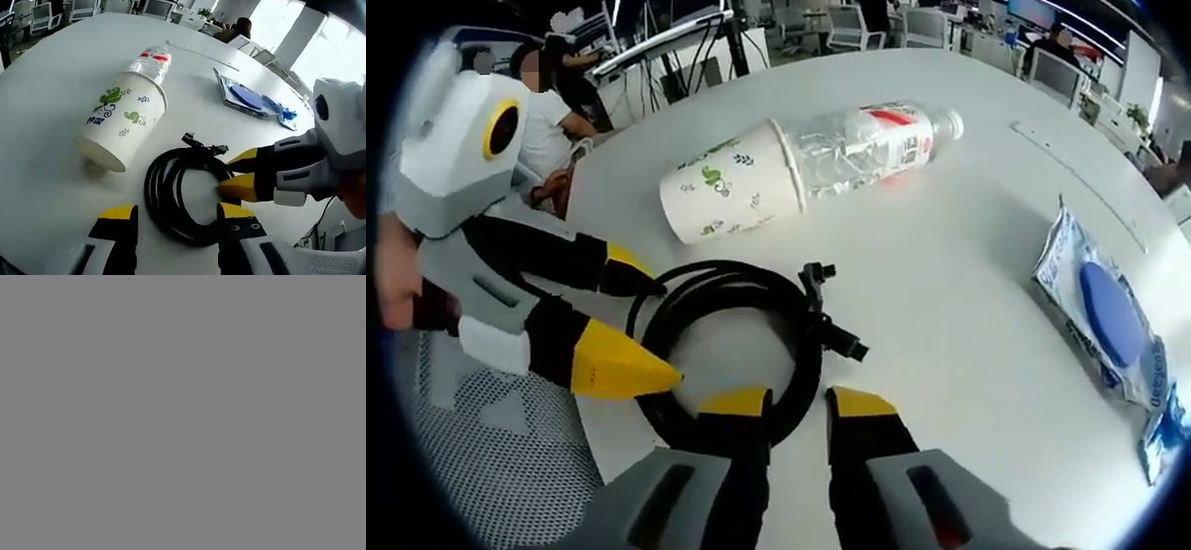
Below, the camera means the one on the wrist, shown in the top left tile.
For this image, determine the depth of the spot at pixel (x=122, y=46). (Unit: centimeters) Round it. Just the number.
30
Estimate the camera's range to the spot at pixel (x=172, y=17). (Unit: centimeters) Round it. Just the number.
237
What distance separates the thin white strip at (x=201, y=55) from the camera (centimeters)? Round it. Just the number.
45
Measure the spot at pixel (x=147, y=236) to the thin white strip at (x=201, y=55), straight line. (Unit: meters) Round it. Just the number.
0.51
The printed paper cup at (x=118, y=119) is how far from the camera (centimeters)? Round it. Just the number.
10
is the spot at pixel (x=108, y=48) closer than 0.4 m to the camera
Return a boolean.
True
